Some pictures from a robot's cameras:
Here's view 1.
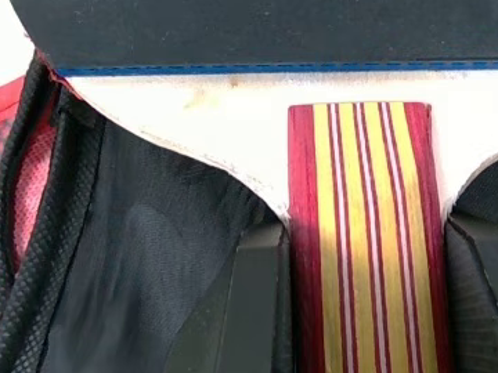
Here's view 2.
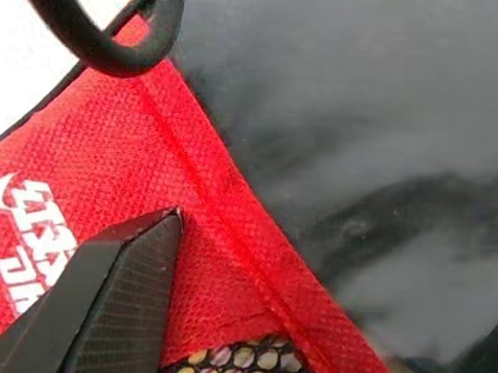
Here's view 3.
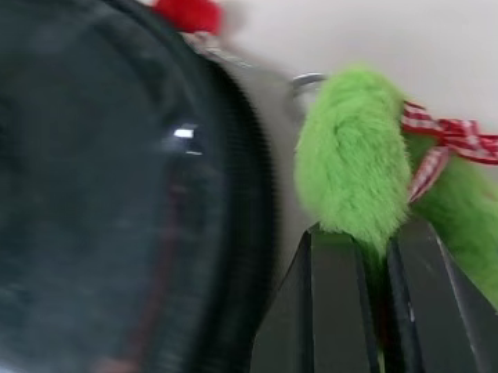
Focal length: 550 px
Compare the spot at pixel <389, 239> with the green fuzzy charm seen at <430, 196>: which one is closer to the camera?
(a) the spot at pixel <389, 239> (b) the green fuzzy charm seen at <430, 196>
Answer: a
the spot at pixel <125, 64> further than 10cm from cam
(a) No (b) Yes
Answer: b
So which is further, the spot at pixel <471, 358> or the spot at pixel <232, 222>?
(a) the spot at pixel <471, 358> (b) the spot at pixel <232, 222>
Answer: b
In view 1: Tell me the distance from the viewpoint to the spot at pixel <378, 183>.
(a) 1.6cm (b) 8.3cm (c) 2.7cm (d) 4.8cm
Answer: b
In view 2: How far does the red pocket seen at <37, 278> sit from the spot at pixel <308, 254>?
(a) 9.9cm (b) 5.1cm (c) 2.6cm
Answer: b
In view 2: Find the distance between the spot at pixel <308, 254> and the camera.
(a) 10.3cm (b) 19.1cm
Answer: a
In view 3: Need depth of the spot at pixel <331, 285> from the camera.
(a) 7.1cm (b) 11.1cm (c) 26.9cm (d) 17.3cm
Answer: a
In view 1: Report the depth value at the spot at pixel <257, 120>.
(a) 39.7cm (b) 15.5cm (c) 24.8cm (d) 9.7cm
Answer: d
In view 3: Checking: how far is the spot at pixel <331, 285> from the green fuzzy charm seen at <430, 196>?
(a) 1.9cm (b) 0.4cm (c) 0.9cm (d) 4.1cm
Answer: d
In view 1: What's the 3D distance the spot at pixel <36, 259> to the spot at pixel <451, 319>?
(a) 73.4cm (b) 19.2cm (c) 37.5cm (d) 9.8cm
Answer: d
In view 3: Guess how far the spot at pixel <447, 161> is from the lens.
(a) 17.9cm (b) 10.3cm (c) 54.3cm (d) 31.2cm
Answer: b
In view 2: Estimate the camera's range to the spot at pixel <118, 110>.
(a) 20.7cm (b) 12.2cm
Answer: b
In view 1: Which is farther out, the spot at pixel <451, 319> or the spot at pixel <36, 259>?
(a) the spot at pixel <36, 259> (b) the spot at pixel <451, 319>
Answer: a
